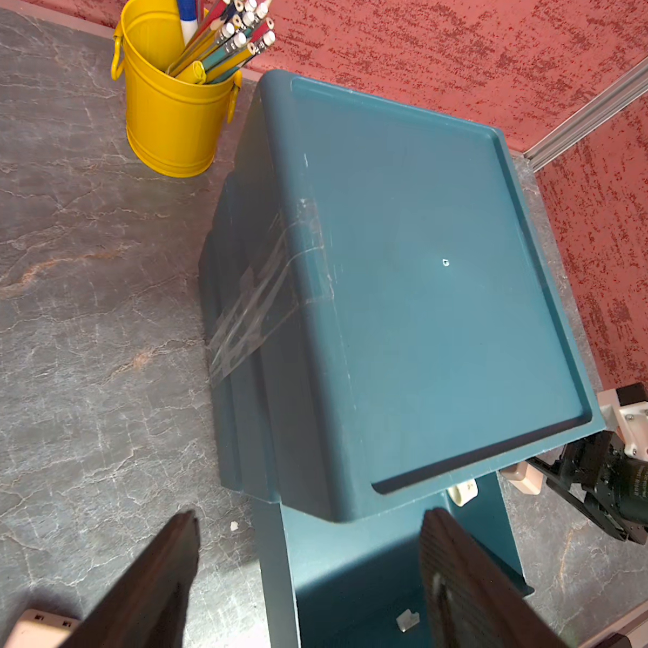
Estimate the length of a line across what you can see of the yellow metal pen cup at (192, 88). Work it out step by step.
Actual size ≈ 10.0 cm
Endpoints: (126, 88), (240, 88)
Size in the image = 240 − 126 = 114 px
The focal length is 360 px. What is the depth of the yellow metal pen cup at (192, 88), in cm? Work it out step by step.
Distance = focal length × actual size / size in the image = 360 × 10.0 / 114 = 31.6 cm
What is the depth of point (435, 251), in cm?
20.4
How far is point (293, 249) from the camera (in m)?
0.166
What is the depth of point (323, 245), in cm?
17.0
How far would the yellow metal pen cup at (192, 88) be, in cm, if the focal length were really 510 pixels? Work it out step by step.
Distance = focal length × actual size / size in the image = 510 × 10.0 / 114 = 44.7 cm
